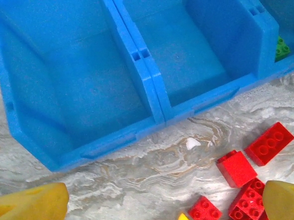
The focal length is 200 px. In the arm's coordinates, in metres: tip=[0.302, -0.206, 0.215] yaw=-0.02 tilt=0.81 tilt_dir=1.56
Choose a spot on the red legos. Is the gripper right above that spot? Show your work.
Red legos: pixel (238, 169)
Spot straight below the gripper: (166, 193)
Error right in the picture ≈ 0.094 m
Error up in the picture ≈ 0.029 m
Picture right, in the arm's axes = (cos(yaw), sin(yaw)) = (cos(-0.02), sin(-0.02)) = (1.000, -0.020)
Picture up, in the arm's axes = (-sin(yaw), cos(yaw)) = (0.020, 1.000)
Move = error right * picture right + error up * picture up = 0.094 * (1.000, -0.020) + 0.029 * (0.020, 1.000) = (0.095, 0.027) m
New position = tip + move = (0.302, -0.206) + (0.095, 0.027) = (0.397, -0.179) m
Length of the move = sqrt(0.095^2 + 0.027^2) = 0.099 m
Lined up (within 0.02 m)? 0.099 >= 0.02, so no
